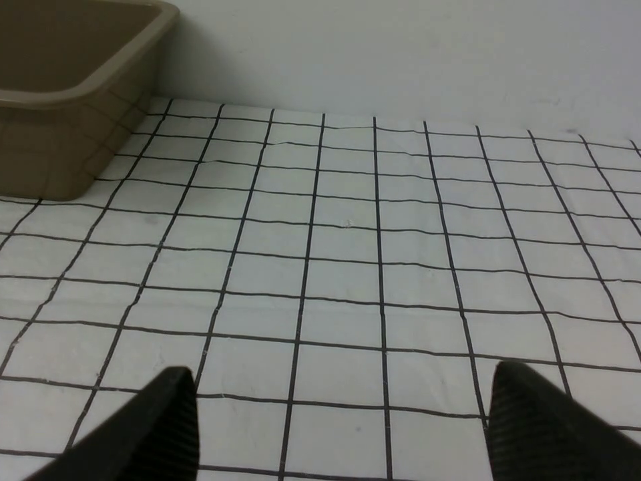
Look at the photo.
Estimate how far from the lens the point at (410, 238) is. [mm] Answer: 416 millimetres or so.
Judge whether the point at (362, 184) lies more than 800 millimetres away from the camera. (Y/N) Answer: N.
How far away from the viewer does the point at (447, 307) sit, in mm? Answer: It's roughly 358 millimetres from the lens.
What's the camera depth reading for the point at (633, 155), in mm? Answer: Roughly 530 millimetres from the viewpoint.
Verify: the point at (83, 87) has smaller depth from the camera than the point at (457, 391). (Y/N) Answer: N.
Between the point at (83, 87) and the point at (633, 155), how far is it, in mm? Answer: roughly 447 millimetres
